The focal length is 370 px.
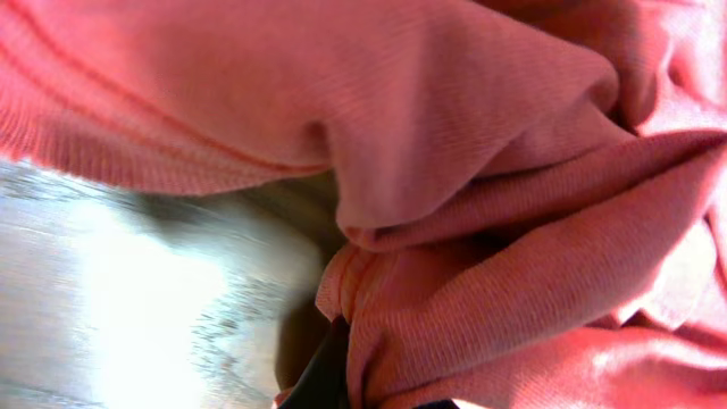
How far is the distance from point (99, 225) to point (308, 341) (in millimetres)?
67

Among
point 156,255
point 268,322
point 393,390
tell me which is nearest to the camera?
point 393,390

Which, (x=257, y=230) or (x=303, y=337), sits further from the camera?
(x=303, y=337)

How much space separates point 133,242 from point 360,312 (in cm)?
5.6

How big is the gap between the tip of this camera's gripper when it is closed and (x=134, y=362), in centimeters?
6.3

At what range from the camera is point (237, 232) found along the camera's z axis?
9.2cm

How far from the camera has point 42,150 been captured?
0.067m

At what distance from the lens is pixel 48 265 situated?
0.081 metres

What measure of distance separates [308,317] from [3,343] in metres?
0.072

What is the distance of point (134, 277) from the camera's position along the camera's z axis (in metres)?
0.089

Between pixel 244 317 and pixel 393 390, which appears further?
pixel 244 317

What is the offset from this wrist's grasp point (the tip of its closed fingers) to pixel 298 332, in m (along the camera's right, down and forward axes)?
(-0.020, 0.006, 0.019)

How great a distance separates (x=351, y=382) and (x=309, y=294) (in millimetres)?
45

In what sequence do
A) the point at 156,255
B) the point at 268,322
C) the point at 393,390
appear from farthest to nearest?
the point at 268,322, the point at 156,255, the point at 393,390

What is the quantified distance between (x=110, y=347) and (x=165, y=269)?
0.028 meters

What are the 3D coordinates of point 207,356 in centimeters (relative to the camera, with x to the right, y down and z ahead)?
(-4.7, 4.4, 10.7)

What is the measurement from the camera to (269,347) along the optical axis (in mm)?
114

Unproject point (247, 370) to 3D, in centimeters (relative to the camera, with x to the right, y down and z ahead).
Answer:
(-3.7, 5.2, 11.5)

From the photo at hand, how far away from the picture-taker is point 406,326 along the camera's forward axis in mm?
66

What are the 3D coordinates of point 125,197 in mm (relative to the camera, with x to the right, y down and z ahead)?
(-52, -2, 79)

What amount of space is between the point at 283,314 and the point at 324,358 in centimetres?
4.3

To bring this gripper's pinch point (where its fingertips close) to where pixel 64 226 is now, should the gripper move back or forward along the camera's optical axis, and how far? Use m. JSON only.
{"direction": "back", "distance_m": 0.017}

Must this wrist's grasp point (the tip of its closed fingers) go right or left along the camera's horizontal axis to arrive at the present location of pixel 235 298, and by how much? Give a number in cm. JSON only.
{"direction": "left", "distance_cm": 3.5}

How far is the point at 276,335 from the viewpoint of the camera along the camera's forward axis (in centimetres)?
11.2

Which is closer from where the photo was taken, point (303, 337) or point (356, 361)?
point (356, 361)

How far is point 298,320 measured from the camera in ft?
0.368

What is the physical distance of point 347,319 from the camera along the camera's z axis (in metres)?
0.087
